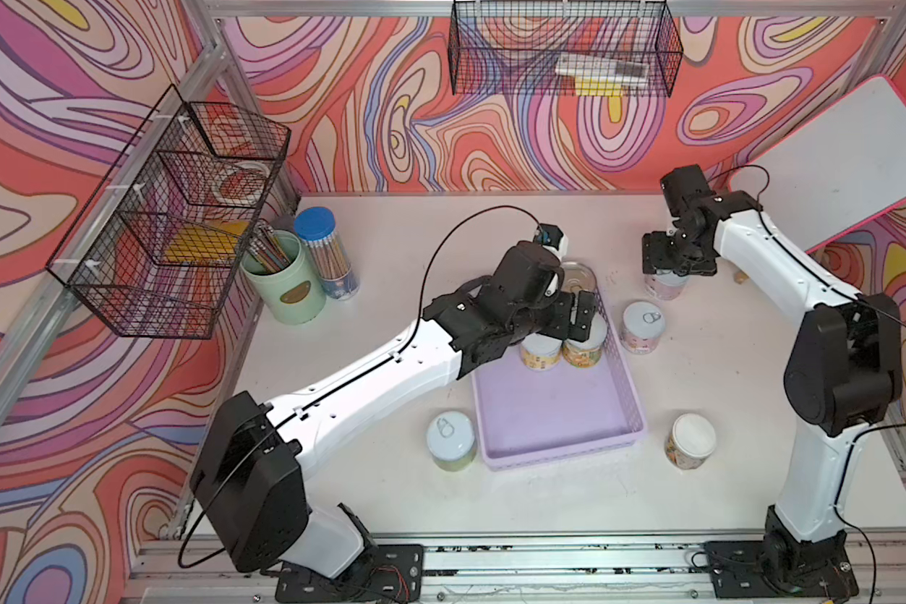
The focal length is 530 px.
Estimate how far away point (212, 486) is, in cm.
45.0
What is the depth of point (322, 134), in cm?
113.0
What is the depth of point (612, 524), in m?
0.807
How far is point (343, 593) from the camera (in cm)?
66.0
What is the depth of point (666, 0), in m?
0.886
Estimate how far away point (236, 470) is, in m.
0.409
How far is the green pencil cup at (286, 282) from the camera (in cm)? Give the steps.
Physical span ≈ 11.1 cm
Edges: (260, 299), (312, 265)
Span in the image = sqrt((312 - 260)^2 + (299 - 265)^2) = 62 px
Depth = focal length * physical span / span in the image = 530 * 11.1 / 62 = 94.9 cm
